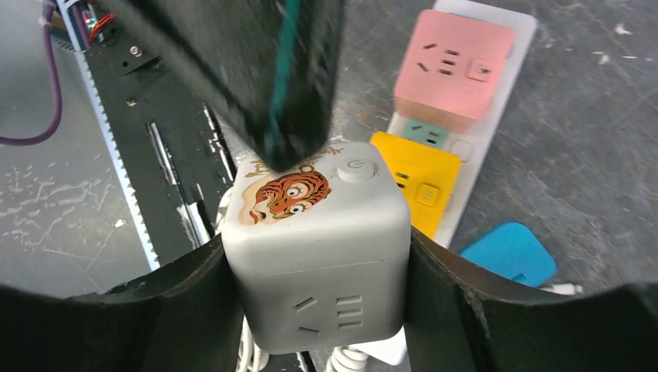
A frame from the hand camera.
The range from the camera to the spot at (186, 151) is 35.0 centimeters.
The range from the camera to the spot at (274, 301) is 10.3 centimeters.
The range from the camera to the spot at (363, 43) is 30.9 centimeters.
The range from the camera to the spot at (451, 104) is 20.9 centimeters.
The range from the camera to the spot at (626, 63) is 26.4 centimeters.
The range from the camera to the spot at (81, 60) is 37.5 centimeters.
